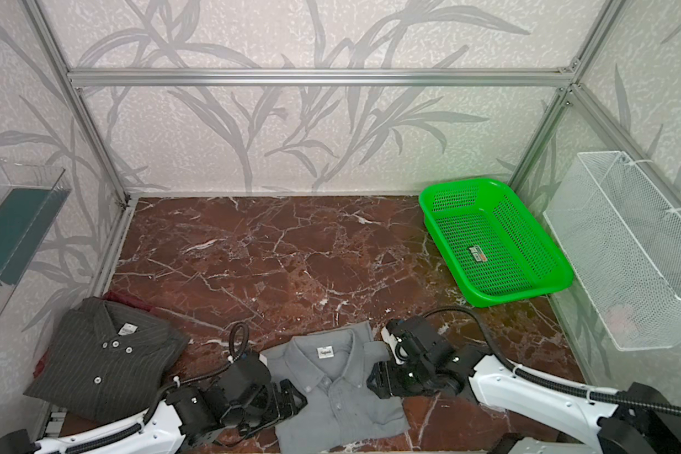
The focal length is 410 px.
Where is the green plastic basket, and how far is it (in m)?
(490, 248), 1.115 m
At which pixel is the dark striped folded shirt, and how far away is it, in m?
(105, 346), 0.872 m
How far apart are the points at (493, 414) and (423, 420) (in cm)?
14.7
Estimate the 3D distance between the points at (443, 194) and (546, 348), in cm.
46.4
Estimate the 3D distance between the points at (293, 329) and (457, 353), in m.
0.414
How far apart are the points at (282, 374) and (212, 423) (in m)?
0.268
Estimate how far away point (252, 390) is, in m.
0.649
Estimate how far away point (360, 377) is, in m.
0.854
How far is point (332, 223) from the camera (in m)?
1.184
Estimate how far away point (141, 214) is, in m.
1.211
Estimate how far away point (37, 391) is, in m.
0.832
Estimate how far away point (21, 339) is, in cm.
84.5
